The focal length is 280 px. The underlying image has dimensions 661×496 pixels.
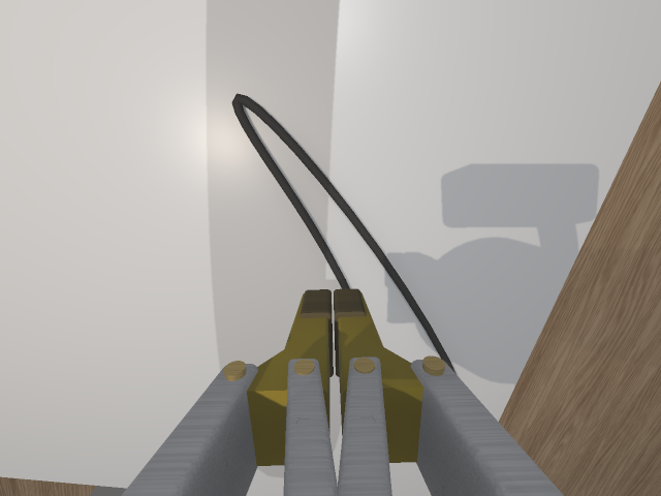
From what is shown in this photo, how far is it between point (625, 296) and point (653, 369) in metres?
0.396

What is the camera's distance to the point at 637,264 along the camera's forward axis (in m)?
0.972

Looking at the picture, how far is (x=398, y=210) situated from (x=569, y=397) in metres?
1.457

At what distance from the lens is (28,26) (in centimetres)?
16.9

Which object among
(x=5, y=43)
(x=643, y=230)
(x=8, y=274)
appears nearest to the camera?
(x=5, y=43)

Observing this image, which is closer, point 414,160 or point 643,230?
point 414,160

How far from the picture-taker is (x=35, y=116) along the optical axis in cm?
18.4

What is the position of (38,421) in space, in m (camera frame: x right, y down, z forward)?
(-0.268, 0.159, 0.256)

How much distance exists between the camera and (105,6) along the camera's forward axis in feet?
0.551

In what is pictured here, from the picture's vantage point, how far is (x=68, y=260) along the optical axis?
21.3 centimetres

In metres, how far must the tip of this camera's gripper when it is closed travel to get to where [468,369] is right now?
0.216

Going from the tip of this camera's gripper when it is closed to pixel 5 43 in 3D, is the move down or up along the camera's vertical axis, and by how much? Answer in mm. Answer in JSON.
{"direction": "up", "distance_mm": 152}

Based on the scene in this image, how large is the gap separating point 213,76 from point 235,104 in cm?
2.4

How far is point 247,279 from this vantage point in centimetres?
22.3

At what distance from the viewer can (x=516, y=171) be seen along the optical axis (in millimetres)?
206

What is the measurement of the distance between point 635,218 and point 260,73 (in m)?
1.289

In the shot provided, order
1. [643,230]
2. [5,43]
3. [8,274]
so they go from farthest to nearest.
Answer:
[643,230], [8,274], [5,43]

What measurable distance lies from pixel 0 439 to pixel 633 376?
1.784 metres

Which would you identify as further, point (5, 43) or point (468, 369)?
point (468, 369)

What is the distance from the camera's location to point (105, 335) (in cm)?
23.3

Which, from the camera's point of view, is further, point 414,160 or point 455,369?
point 455,369

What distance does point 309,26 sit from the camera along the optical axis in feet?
0.574

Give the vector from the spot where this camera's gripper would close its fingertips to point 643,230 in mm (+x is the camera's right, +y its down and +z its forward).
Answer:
(1051, -84, 830)

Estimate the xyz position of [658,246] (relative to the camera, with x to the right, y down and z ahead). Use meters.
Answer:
(1.123, -0.005, 0.955)

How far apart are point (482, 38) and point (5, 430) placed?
1.666 feet

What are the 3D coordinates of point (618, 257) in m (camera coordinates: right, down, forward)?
(0.992, 0.034, 0.962)

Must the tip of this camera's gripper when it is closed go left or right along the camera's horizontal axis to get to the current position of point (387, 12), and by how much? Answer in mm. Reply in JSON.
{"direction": "right", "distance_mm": 35}
